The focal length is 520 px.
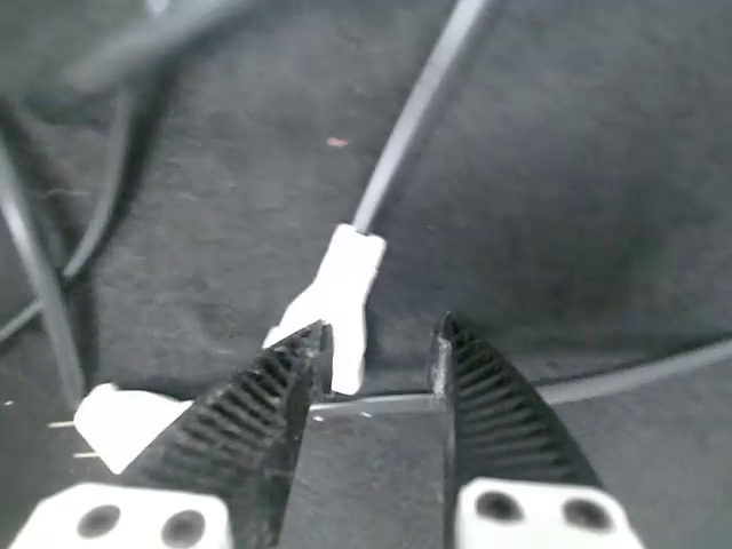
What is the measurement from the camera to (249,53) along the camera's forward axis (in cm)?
9.5

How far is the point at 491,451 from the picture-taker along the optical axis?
0.09 metres

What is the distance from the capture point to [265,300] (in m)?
0.12

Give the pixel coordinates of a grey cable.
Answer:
[418,103]

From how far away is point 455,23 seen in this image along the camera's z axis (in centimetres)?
9.0

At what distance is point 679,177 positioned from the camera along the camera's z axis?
104mm

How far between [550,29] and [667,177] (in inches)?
1.53

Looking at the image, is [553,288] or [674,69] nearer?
[674,69]

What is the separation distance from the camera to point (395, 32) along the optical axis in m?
0.09

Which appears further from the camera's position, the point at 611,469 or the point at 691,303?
the point at 611,469

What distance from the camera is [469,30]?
90 mm

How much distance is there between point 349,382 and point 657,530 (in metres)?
0.12

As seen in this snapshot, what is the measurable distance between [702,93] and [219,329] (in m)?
0.11

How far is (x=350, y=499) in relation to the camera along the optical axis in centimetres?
16.0

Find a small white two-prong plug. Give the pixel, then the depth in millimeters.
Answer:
[342, 291], 120 millimeters

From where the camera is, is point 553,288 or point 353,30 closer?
point 353,30

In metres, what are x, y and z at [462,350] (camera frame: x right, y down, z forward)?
(0.023, 0.018, 0.115)

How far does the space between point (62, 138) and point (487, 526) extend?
0.10 metres

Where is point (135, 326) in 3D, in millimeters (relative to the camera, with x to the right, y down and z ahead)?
(-55, 15, 129)
